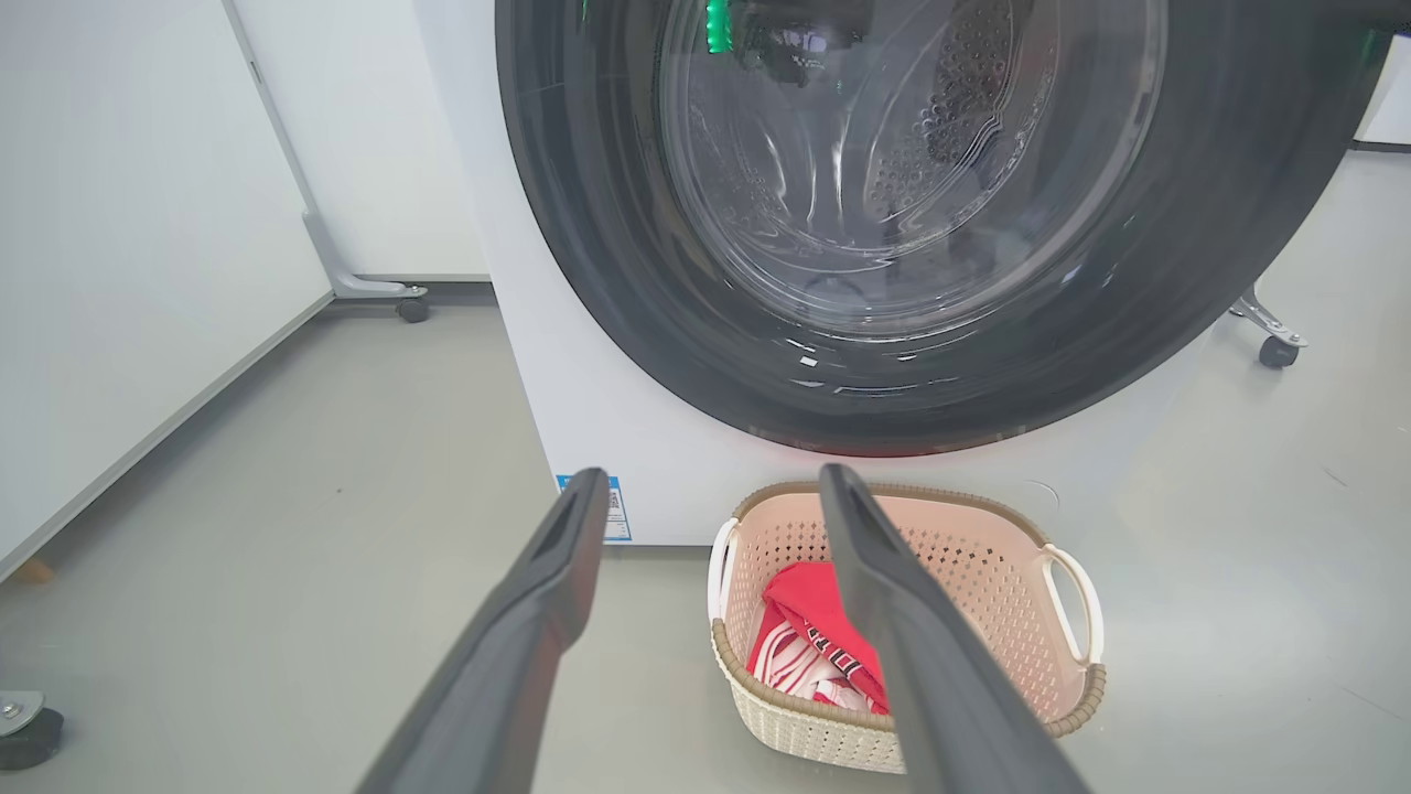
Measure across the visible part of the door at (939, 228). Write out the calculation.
Physical size ~ 42.4 cm
Opposite edges: (539, 228), (1298, 228)
Size in pixels = 1298 - 539 = 759 px
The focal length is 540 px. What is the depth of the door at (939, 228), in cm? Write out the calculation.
Depth = focal length * physical size / size in pixels = 540 * 42.4 / 759 = 30.2 cm
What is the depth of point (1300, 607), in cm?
53.1
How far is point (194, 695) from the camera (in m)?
0.488
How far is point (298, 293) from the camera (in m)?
0.898
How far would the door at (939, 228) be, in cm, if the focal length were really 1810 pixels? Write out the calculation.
Depth = focal length * physical size / size in pixels = 1810 * 42.4 / 759 = 101.1 cm
